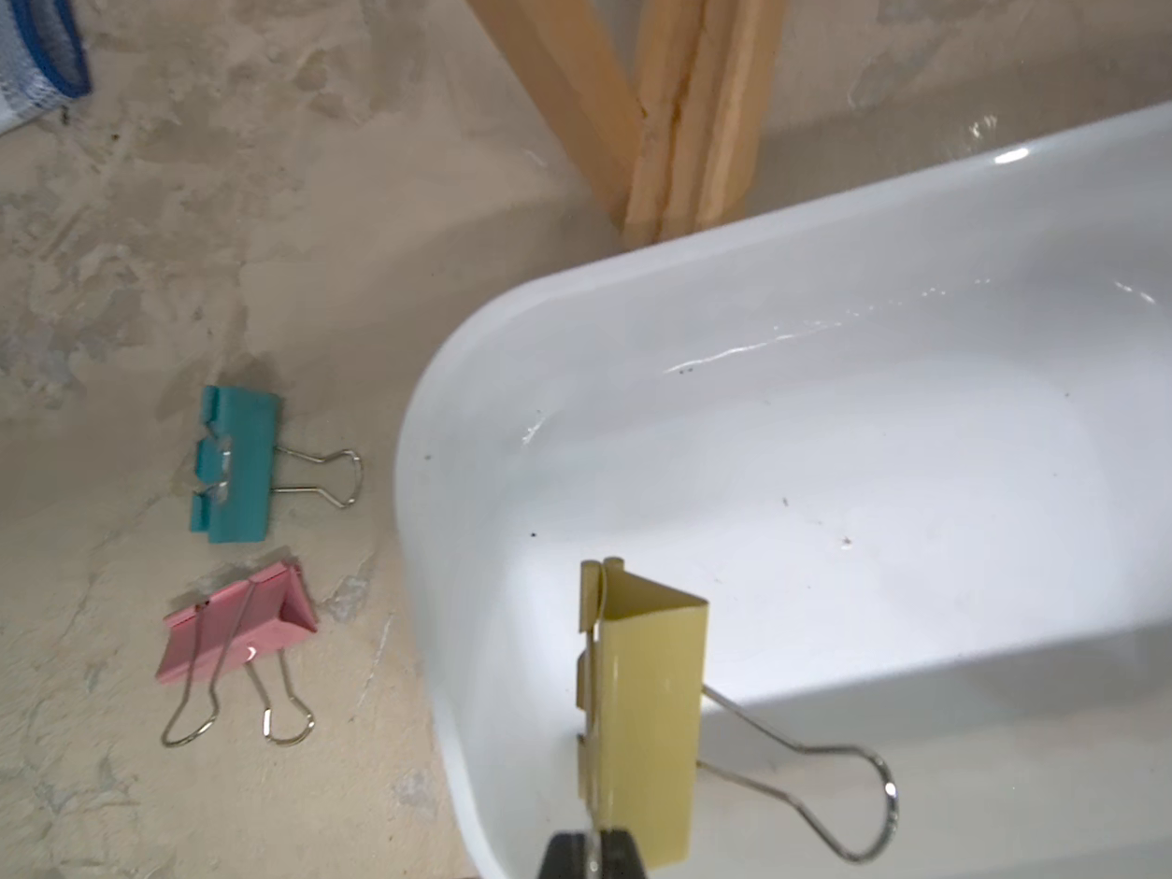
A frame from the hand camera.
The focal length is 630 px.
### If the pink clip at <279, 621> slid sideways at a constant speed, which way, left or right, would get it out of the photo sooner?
left

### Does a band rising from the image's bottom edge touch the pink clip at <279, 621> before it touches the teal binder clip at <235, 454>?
yes

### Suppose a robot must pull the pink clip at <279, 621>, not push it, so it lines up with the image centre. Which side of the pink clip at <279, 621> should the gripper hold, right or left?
right

